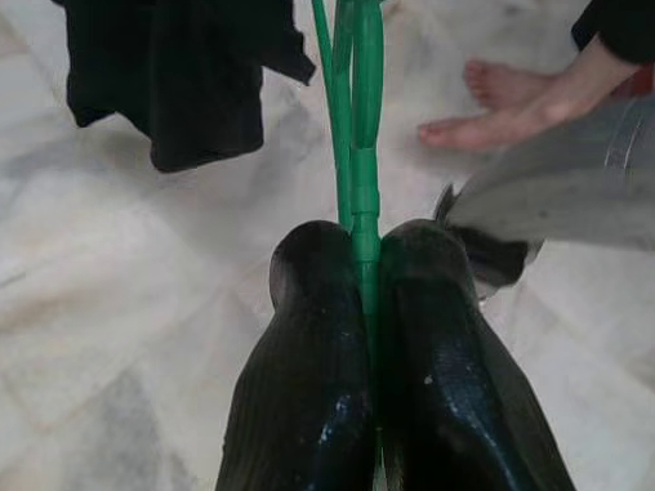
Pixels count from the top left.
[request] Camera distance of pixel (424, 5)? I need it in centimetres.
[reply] I'd estimate 93.3 cm.
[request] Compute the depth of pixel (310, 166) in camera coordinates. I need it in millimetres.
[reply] Looks like 833 mm.
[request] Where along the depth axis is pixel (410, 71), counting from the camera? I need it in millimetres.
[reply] 899 mm or so.
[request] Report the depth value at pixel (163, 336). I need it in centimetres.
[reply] Somewhere near 73.8 cm.
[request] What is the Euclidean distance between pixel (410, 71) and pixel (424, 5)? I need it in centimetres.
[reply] About 14.2 cm, straight-line.
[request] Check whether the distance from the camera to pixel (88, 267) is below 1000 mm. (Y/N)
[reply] Y
